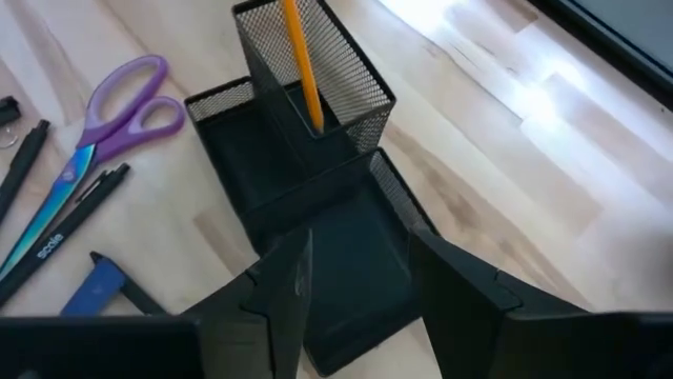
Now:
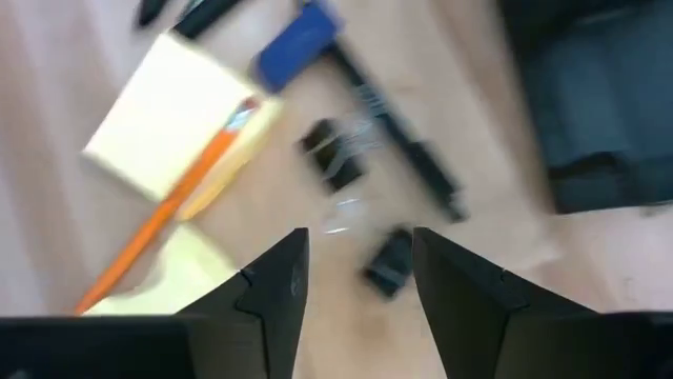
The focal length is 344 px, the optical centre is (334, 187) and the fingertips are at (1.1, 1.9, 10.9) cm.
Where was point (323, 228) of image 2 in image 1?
out of view
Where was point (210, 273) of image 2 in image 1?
out of view
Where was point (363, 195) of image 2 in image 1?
out of view
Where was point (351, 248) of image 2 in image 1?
out of view
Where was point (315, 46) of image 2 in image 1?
[114, 286]
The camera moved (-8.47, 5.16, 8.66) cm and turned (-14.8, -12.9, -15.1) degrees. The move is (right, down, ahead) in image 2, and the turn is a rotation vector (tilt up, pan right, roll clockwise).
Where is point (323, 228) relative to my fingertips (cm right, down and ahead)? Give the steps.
In image 1: out of view, so can't triangulate
Depth by eye ≈ 17.0 cm
Right of the camera = (x - centre x) · depth / focal length = (323 - 334) · 17.0 / 344 = -0.5 cm
Down from the camera = (y - centre y) · depth / focal length = (228 - 187) · 17.0 / 344 = 2.0 cm
From the fingertips = (right, down, depth) - fingertips = (-0.5, 2.0, 17.0) - (1.1, 1.9, 10.9) = (-1.6, 0.1, 6.1) cm
Is that point where the fingertips would close? no
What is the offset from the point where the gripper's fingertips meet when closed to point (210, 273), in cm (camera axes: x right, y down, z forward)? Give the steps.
In image 1: out of view, so can't triangulate
Depth by eye ≈ 16.9 cm
Right of the camera = (x - centre x) · depth / focal length = (210 - 334) · 16.9 / 344 = -6.1 cm
Down from the camera = (y - centre y) · depth / focal length = (273 - 187) · 16.9 / 344 = 4.2 cm
From the fingertips = (right, down, depth) - fingertips = (-6.1, 4.2, 16.9) - (1.1, 1.9, 10.9) = (-7.2, 2.3, 6.0) cm
Is that point where the fingertips would close? no
